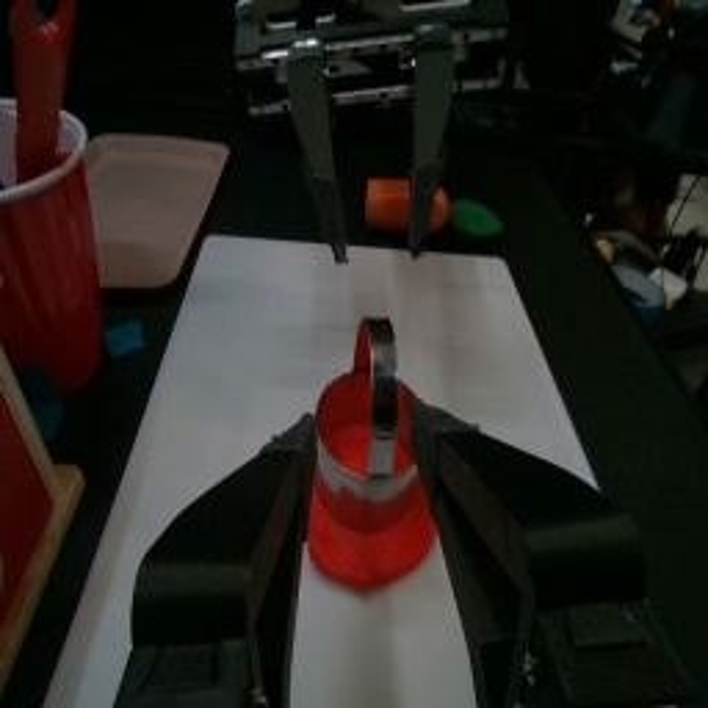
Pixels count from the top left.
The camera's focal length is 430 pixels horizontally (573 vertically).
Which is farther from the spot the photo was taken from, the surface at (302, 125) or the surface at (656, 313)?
the surface at (656, 313)
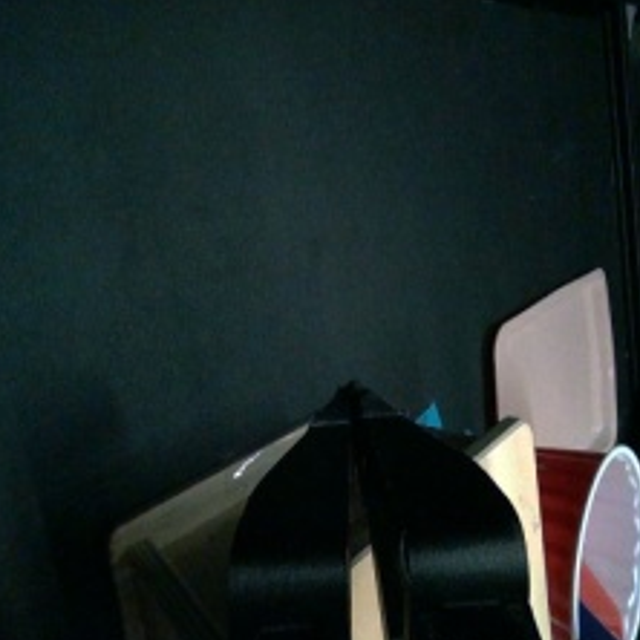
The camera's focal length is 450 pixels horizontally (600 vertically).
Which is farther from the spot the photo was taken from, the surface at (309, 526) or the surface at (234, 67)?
the surface at (234, 67)
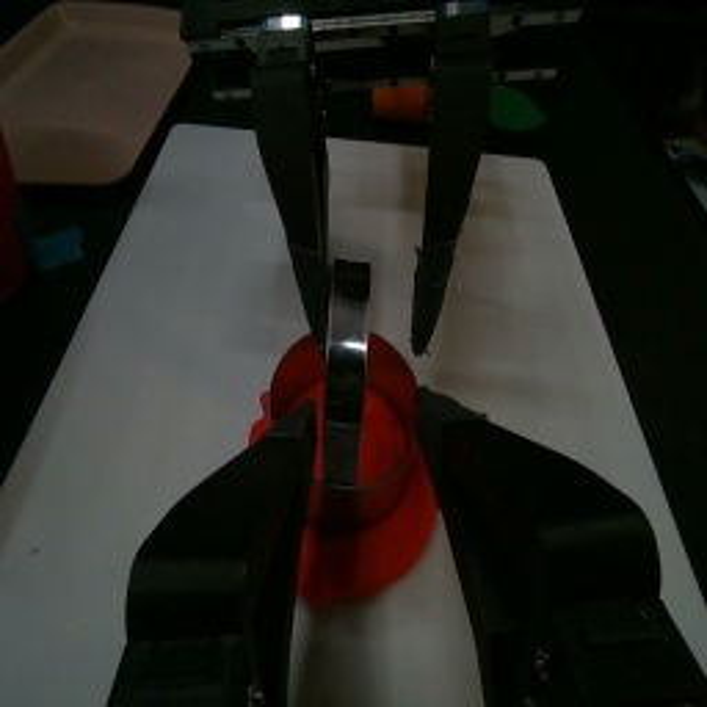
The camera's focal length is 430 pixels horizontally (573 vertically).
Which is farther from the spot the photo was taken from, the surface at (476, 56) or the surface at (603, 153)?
the surface at (603, 153)
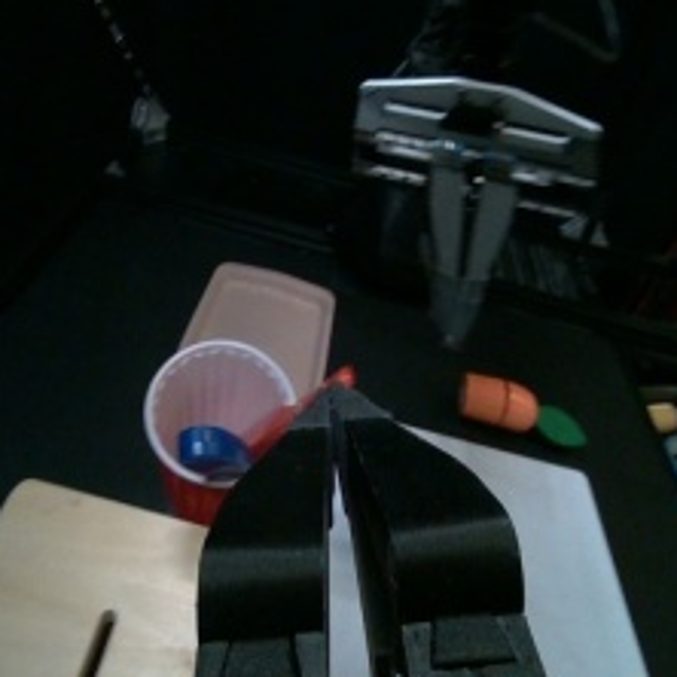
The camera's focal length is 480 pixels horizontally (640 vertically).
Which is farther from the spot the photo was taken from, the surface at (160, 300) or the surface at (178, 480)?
the surface at (160, 300)
